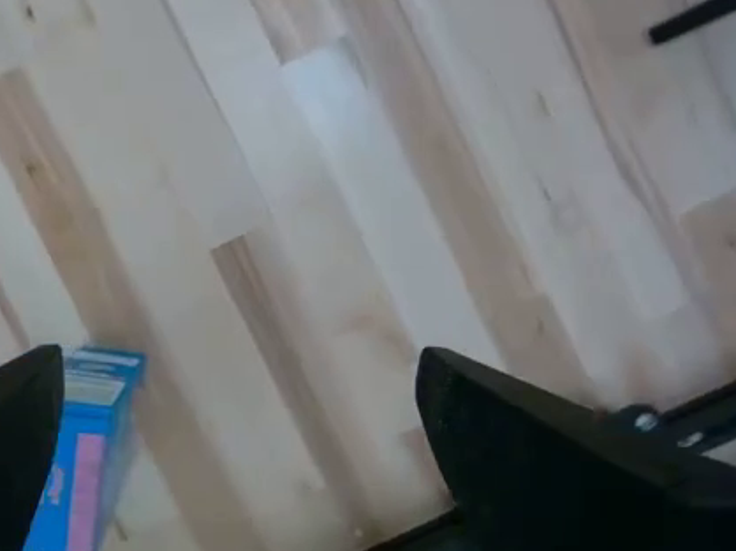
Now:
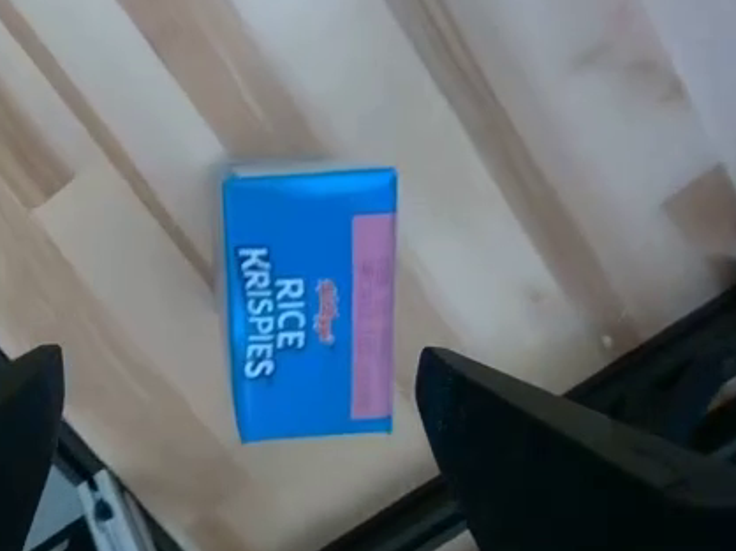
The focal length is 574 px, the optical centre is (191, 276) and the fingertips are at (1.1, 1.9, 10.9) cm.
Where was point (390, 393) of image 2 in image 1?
[91, 542]
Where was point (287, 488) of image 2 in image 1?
out of view
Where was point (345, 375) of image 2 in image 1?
[64, 526]
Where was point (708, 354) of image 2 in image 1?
out of view
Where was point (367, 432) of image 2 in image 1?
out of view
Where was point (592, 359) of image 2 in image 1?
[347, 546]
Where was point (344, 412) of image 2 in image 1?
[62, 550]
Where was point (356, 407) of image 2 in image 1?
[70, 548]
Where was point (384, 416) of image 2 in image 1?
out of view
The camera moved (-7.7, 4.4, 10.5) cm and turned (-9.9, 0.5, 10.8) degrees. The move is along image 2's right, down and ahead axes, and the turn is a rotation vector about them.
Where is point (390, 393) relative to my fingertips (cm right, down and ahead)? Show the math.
Same point in image 1: (91, 542)
Lens distortion: small
Without the rotation = (91, 542) rotated by (9.9, -0.5, -10.8) degrees = (132, 443)
Disparity in x = 132 - 390 = -258 px
Pixels from centre = 132 - 191 = -59 px
Depth = (focal length * move right - pixels from centre * move ahead) / disparity = (574 * (-7.7) - (-59) * 10.5) / (-258) = (-4419.8 - (-619.5)) / (-258) = -3800.3 / (-258) = 14.7 cm
Right of the camera = (x - centre x) * depth / focal length = (390 - 191) * 14.7 / 574 = 5.1 cm
Down from the camera = (y - centre y) * depth / focal length = (393 - 276) * 14.7 / 574 = 3.0 cm
Offset = (right, down, depth) - fingertips = (5.1, 3.0, 14.7) - (1.1, 1.9, 10.9) = (4.0, 1.1, 3.8) cm
If I closed now, would that point be between the fingertips? no
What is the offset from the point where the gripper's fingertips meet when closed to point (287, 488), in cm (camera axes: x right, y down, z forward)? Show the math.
Same point in image 1: out of view, so can't triangulate
Depth ~ 29.1 cm
Right of the camera = (x - centre x) * depth / focal length = (287 - 191) * 29.1 / 574 = 4.9 cm
Down from the camera = (y - centre y) * depth / focal length = (488 - 276) * 29.1 / 574 = 10.7 cm
Offset = (right, down, depth) - fingertips = (4.9, 10.7, 29.1) - (1.1, 1.9, 10.9) = (3.8, 8.8, 18.2) cm
If I closed now, would that point be between the fingertips? no
